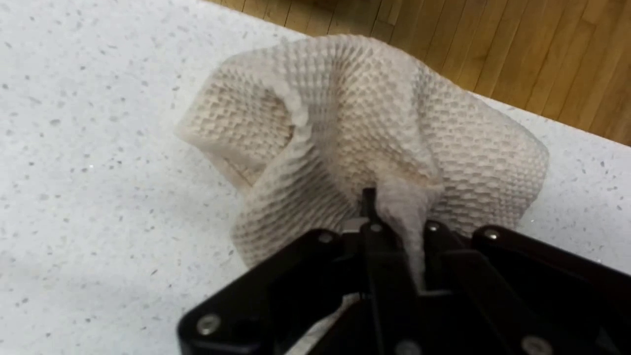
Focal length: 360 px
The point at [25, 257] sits 7.2 inches from the camera.
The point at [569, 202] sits 8.2 inches from the camera.
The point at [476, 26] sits 36.0 inches from the camera.
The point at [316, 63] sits 5.9 inches from the camera.
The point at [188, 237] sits 7.5 inches from the camera.
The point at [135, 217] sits 7.3 inches from the camera.
